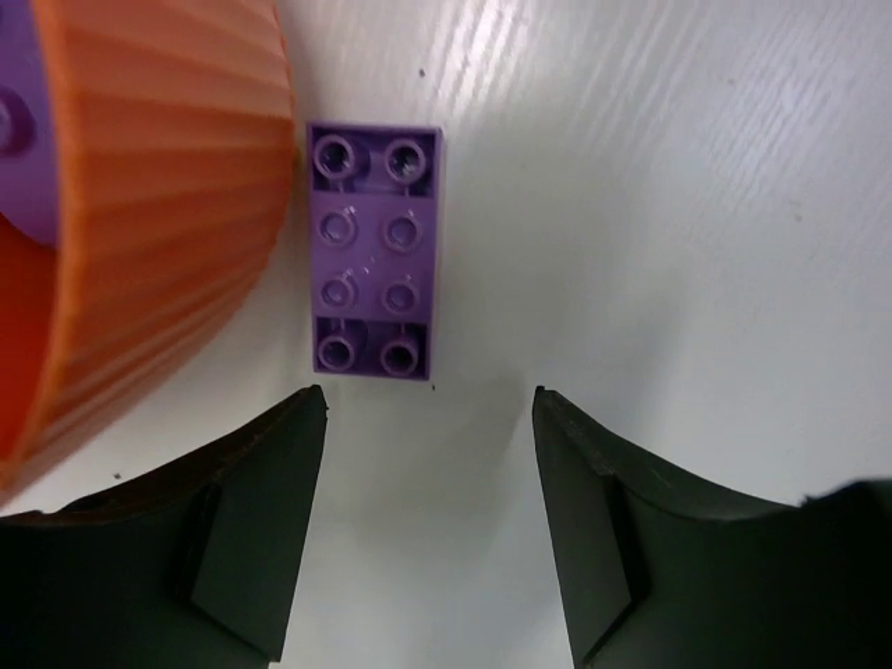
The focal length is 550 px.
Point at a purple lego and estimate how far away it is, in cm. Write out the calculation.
Pixel: (372, 173)
Edge pixels: (364, 374), (375, 128)
Apparent size = √((375 - 364)² + (374 - 128)²) = 246 px
Real size ≈ 6.1 cm
Depth = focal length · real size / apparent size = 550 · 6.1 / 246 = 13.6 cm
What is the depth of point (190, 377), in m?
0.17
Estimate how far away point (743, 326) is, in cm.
15.2
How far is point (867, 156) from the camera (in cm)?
13.6
